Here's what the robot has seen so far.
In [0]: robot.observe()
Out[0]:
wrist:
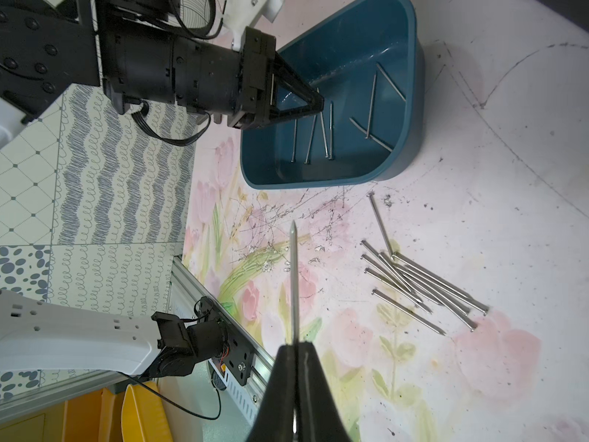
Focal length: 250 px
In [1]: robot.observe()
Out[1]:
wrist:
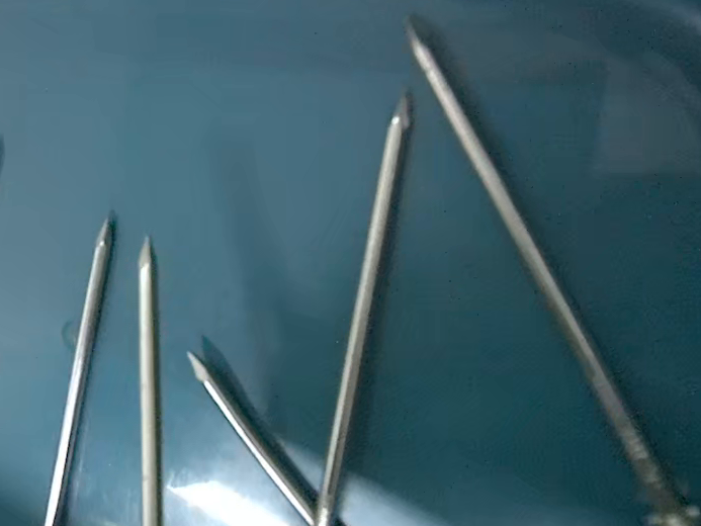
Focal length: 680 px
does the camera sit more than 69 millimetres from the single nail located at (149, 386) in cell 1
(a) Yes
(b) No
a
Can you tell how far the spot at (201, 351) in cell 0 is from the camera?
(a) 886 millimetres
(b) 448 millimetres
b
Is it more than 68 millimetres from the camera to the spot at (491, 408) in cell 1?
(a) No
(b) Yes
b
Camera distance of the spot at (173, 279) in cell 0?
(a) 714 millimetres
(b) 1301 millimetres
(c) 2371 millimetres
a
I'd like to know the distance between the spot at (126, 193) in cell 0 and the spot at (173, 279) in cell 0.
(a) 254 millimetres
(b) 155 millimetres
a
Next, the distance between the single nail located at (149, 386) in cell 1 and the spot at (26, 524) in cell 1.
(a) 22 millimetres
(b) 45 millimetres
b
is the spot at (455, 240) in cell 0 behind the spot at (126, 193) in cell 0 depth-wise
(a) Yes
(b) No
b
